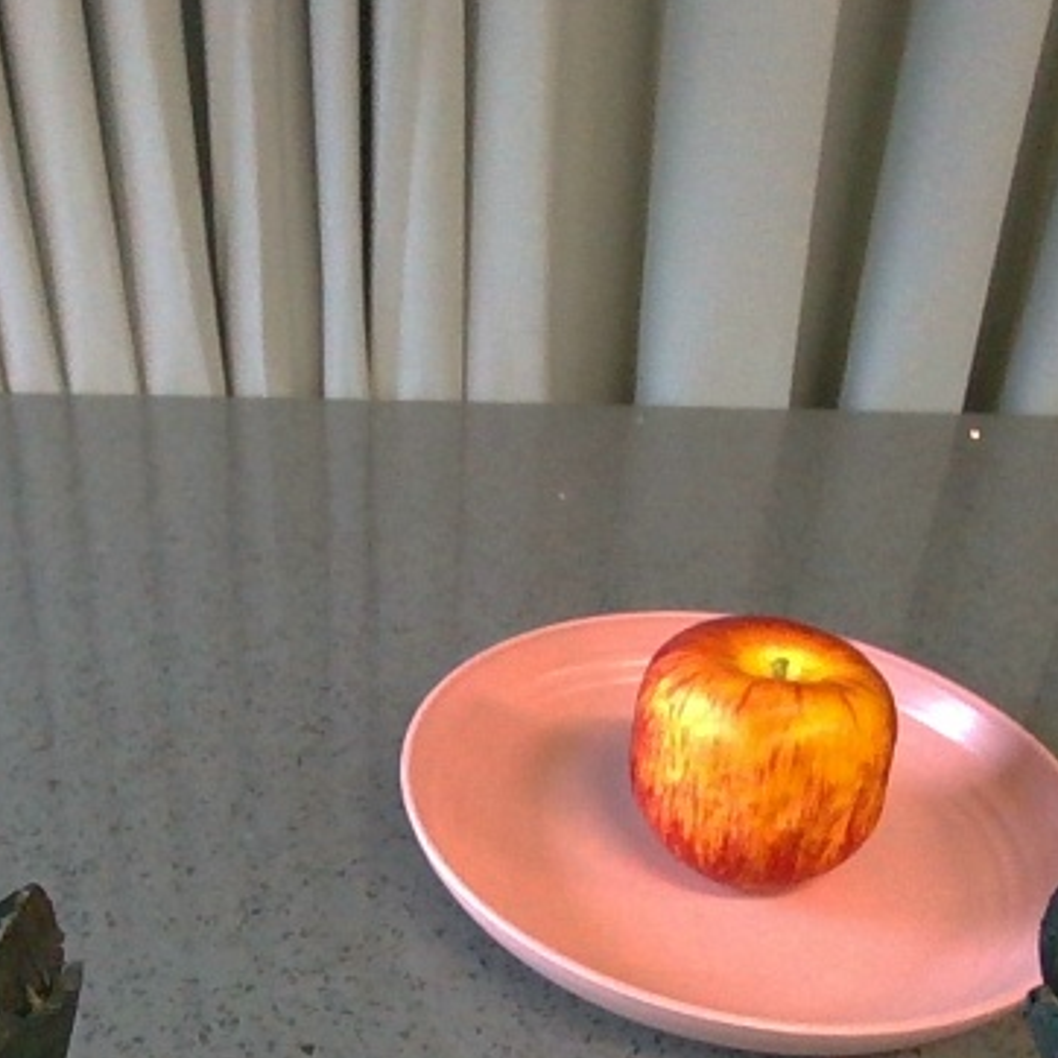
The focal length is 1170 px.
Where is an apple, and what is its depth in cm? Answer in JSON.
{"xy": [761, 743], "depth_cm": 29.0}
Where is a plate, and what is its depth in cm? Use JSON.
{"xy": [904, 948], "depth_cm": 30.6}
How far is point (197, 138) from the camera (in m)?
0.658
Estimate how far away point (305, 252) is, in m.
0.688
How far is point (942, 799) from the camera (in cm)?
35.5
